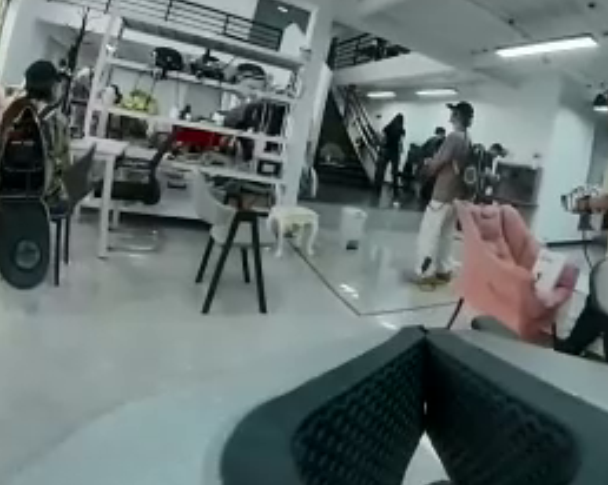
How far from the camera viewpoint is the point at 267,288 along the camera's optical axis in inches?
104.63

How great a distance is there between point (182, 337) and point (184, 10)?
8465 millimetres

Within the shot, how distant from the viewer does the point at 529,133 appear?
441.6 cm

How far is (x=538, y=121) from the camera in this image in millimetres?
4252

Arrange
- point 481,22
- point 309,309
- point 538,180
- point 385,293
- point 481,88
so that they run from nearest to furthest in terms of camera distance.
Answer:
point 309,309
point 385,293
point 481,22
point 538,180
point 481,88

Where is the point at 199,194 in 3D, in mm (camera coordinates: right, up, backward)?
(-595, 256, -2073)

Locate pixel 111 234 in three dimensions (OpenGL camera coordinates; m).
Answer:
(-1.622, 0.018, -3.074)

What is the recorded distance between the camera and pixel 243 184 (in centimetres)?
438.9

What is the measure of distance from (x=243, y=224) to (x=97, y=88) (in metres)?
2.001

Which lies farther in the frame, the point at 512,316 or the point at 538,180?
the point at 538,180

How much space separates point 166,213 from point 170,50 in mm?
1495

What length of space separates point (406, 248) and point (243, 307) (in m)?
2.418

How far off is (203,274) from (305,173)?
244.8cm

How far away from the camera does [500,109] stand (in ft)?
15.725

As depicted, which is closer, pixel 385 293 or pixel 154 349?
pixel 154 349

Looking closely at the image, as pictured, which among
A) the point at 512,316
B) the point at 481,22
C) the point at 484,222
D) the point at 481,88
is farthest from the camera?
the point at 481,88

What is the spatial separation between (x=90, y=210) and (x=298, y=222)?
207.6 cm

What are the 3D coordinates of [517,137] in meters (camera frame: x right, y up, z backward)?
(3.237, 1.541, -4.617)

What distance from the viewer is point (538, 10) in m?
2.538

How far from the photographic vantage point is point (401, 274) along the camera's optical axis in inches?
127.18

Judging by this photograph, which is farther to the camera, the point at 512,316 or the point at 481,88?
the point at 481,88

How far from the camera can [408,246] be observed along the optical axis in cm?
422.3

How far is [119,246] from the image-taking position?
287.7cm
